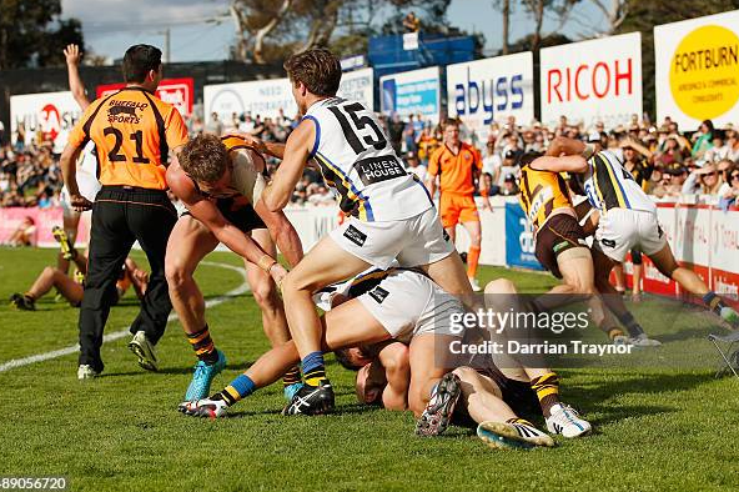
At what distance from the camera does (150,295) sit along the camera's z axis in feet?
30.9

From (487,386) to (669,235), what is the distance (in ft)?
28.6

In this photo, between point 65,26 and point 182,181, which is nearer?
point 182,181

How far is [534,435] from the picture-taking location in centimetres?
571

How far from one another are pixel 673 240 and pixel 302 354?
8.49 metres

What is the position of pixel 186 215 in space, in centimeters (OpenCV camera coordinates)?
(-119, -20, 785)

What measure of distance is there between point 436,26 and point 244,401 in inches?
2358

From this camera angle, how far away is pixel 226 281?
1868 cm

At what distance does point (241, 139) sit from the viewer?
745cm

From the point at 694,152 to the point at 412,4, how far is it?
48199 mm

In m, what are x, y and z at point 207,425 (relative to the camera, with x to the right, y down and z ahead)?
(-0.89, 0.99, 6.63)

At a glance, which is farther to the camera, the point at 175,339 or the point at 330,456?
the point at 175,339

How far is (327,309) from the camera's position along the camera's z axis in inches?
285

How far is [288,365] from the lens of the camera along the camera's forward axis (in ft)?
22.4

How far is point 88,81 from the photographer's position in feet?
158

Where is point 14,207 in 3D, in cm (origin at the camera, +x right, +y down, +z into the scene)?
(-1079, -116, 3650)

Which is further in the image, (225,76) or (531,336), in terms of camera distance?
(225,76)

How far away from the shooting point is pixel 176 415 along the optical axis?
6.98 metres

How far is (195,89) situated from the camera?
150 feet

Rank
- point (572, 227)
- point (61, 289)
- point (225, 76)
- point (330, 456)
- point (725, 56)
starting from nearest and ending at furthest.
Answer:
point (330, 456), point (572, 227), point (61, 289), point (725, 56), point (225, 76)

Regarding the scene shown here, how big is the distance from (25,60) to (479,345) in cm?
7004

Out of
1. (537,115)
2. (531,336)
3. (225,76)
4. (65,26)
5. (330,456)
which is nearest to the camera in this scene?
(330,456)

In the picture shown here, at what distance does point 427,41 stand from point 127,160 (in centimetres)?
3092
